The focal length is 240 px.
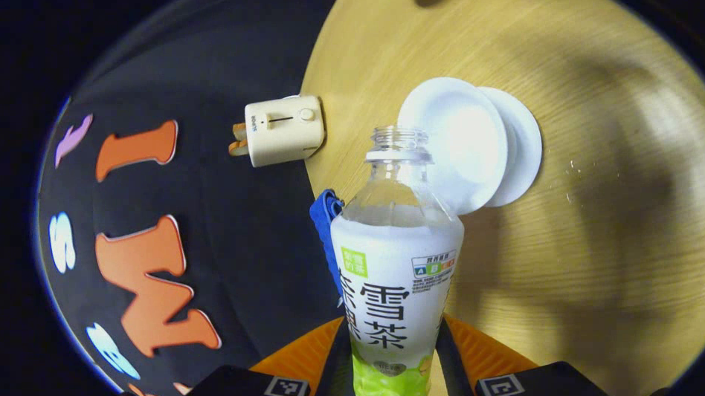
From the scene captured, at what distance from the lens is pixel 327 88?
429 mm

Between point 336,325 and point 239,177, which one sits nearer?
point 336,325

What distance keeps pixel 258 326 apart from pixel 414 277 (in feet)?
1.826

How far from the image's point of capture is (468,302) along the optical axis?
0.200 m

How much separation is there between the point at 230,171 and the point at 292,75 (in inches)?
15.96

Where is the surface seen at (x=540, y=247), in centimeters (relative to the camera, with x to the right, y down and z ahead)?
(13.3, 3.8, 12.7)

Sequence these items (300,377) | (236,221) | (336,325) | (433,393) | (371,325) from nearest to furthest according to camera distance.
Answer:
(300,377) → (371,325) → (336,325) → (433,393) → (236,221)

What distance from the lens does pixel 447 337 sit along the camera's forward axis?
9.2 centimetres

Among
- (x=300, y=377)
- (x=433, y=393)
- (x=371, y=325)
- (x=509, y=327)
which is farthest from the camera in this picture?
(x=433, y=393)

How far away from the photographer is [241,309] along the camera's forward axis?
462mm

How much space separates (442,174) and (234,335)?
590mm

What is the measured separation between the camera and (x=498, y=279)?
165 mm

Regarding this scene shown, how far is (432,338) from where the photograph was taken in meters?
0.092

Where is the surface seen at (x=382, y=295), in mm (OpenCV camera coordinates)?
(10, 41, 82)

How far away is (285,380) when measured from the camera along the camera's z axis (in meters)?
0.058

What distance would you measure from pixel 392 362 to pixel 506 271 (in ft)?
0.430

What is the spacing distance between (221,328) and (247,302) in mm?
108

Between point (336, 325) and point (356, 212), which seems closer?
point (356, 212)

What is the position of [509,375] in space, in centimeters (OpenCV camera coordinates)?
(5.2, 7.0, 4.6)

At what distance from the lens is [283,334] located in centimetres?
47.6

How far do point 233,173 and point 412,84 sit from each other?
527 mm

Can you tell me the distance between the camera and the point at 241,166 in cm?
59.7

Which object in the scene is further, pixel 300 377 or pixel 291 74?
pixel 291 74
